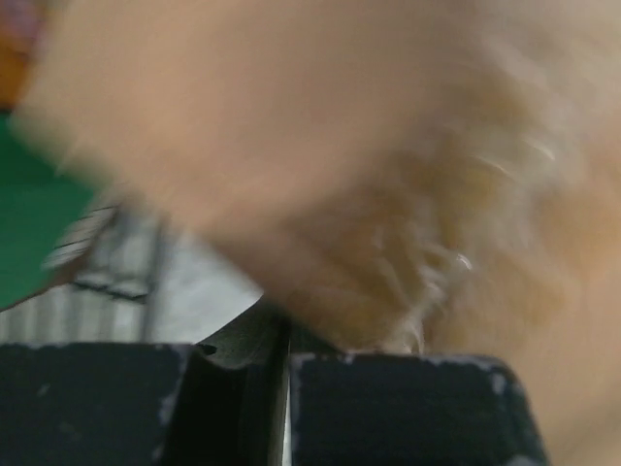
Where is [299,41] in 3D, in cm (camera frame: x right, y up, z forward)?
(-0.3, 6.3, 12.2)

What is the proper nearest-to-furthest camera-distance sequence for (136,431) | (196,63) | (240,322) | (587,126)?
1. (136,431)
2. (240,322)
3. (196,63)
4. (587,126)

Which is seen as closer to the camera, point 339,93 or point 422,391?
point 422,391

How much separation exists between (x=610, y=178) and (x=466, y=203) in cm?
5.8

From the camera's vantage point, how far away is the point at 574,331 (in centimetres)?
15.9

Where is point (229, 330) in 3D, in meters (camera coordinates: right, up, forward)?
(-0.018, -0.022, 0.088)

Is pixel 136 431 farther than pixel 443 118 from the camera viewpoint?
No

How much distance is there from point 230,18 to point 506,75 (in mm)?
97

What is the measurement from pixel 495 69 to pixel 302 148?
0.075 meters

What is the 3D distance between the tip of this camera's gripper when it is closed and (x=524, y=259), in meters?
0.094

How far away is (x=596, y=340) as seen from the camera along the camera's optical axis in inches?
6.24

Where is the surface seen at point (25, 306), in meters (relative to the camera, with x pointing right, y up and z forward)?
(-0.142, -0.036, 0.188)

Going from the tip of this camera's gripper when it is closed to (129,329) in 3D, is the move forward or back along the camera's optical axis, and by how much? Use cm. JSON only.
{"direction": "forward", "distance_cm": 4.3}

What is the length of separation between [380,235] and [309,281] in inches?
1.21

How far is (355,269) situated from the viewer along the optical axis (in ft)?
0.417

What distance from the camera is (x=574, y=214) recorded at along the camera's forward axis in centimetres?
14.9

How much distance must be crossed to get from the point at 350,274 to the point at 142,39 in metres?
0.097

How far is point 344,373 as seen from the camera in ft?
0.107

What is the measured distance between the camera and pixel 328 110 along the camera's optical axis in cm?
12.6

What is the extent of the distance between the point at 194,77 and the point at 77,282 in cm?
12.6

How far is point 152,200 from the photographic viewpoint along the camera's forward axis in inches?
4.68

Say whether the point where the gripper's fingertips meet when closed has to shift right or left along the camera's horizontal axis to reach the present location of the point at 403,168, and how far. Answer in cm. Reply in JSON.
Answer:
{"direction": "right", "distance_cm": 3.9}

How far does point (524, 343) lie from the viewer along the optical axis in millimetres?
156

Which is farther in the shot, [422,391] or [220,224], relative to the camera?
[220,224]

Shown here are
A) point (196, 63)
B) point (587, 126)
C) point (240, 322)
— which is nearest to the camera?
point (240, 322)

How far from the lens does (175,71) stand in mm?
117

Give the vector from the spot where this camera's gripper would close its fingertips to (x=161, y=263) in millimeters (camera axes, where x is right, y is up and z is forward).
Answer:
(-66, 4, 36)
